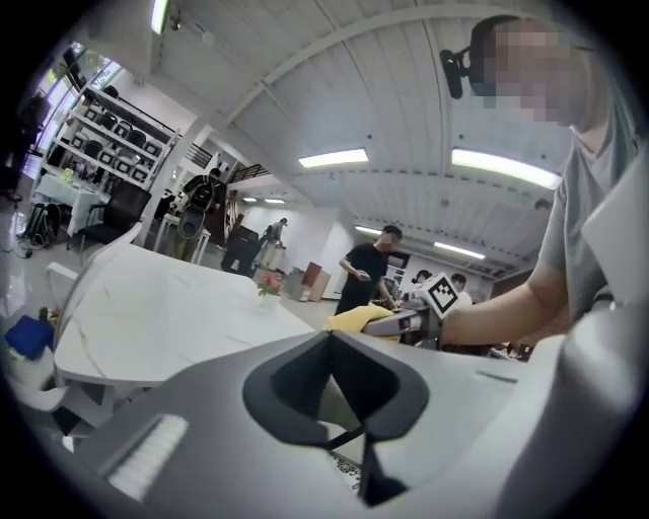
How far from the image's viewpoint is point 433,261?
4458 millimetres

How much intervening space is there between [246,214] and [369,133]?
5.724 metres

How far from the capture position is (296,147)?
97.18 inches

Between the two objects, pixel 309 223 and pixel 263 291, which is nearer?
pixel 263 291

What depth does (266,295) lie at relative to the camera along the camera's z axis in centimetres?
60.3

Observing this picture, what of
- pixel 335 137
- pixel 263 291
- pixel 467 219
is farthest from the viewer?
pixel 467 219

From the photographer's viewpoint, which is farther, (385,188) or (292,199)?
(292,199)

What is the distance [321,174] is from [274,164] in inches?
46.38

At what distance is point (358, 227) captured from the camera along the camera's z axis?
416.0 centimetres

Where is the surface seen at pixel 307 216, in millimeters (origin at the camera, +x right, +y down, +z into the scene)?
(-593, -1213, 4455)

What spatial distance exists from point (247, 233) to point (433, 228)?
154.20 inches

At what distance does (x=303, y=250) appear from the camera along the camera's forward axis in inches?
167.12

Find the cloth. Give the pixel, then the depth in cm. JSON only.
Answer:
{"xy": [358, 318], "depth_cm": 26.6}

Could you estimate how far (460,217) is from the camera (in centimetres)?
235.4

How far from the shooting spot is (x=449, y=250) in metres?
3.629

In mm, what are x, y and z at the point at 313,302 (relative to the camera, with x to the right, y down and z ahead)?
(-363, 1197, 3917)

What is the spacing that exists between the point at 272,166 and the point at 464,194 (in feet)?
12.263

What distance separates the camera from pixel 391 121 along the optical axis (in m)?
1.362
